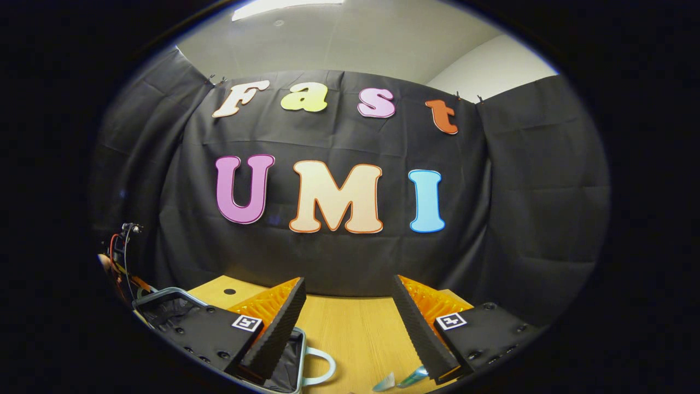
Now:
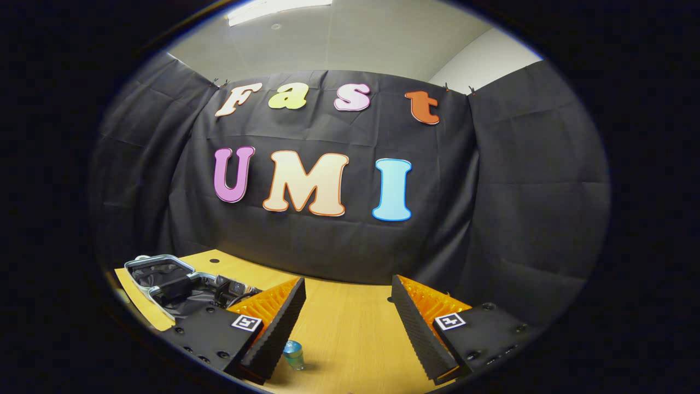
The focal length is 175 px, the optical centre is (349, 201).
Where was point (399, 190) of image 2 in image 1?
[433, 201]
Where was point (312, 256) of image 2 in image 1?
[350, 277]
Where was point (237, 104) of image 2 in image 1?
[240, 103]
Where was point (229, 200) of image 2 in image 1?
[242, 221]
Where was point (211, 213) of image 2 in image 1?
[216, 236]
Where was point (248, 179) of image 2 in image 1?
[267, 194]
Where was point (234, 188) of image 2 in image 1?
[248, 206]
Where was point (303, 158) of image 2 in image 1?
[332, 169]
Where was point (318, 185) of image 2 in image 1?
[353, 200]
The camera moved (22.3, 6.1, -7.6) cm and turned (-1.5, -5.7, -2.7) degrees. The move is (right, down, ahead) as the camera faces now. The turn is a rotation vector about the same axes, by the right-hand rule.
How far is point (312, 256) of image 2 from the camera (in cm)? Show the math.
Match in image 1: (350, 277)
Lens distortion: too large to triangulate
Depth ≈ 75.7 cm
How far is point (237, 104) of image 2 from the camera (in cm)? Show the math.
Match in image 1: (240, 103)
Lens distortion: too large to triangulate
Depth ≈ 77.3 cm
